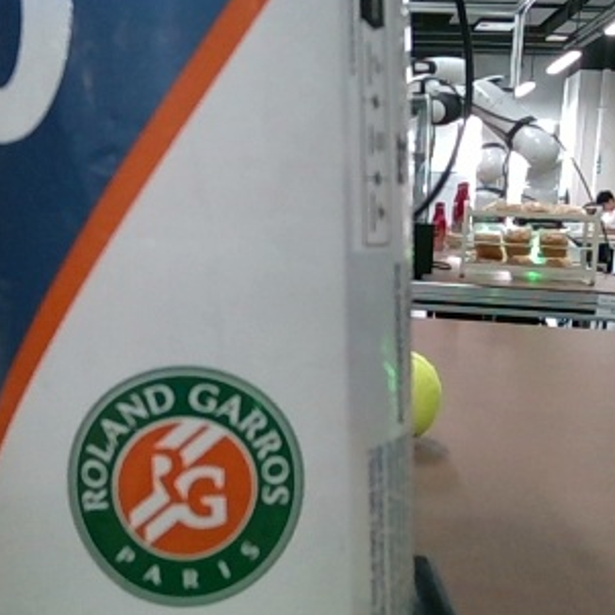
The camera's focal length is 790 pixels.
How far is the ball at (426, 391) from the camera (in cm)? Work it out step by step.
Physical size ≈ 4.7 cm
Edge pixels: (426, 358), (426, 430)
Apparent size = 430 − 358 = 72 px
Distance from the camera = focal length × physical size ÷ apparent size = 790 × 4.7 ÷ 72 = 51.6 cm
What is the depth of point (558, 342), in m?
1.003
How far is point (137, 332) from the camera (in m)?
0.094
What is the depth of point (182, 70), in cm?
9.0
